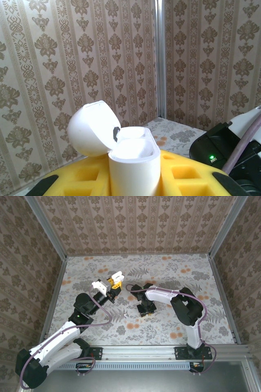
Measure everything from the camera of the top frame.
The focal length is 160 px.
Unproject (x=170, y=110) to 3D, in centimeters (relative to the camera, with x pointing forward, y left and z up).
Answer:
(94.9, -23.1, -7.0)

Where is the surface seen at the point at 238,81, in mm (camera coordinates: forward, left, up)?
(648, -440, 69)

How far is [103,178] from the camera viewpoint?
0.06 m

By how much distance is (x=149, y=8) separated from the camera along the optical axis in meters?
0.80

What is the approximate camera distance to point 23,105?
1.639 ft

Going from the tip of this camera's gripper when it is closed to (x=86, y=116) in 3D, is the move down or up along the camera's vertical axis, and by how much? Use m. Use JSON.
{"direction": "up", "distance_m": 0.028}

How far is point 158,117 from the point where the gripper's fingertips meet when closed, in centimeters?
85.8

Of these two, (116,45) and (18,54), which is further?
(116,45)

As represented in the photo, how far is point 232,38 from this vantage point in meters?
0.63

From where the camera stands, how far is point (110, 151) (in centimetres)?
6.3

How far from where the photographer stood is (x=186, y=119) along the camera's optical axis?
885 millimetres

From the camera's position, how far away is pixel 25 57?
0.48 meters

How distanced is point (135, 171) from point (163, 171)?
0.053 feet

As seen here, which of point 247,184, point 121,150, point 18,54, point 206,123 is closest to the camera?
point 121,150

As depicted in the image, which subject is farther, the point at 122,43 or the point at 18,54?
the point at 122,43

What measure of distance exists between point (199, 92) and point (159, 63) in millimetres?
268

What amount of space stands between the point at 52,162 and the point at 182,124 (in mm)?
677

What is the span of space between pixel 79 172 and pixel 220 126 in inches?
7.56

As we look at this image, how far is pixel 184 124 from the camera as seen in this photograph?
90.1 centimetres

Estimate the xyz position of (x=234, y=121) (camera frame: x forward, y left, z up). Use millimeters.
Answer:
(194, -126, -29)

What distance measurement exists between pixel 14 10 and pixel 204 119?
2.837 ft

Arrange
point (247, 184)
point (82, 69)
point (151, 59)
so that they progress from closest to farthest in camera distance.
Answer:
point (247, 184), point (82, 69), point (151, 59)

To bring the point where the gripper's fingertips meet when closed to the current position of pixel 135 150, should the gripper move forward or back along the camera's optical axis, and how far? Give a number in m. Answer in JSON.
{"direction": "back", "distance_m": 0.019}

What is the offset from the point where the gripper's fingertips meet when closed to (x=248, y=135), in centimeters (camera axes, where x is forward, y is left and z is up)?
(6.9, -11.9, -0.4)

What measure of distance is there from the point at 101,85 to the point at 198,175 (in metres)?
0.64

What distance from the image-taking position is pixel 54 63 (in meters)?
0.54

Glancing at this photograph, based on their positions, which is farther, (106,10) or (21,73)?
(106,10)
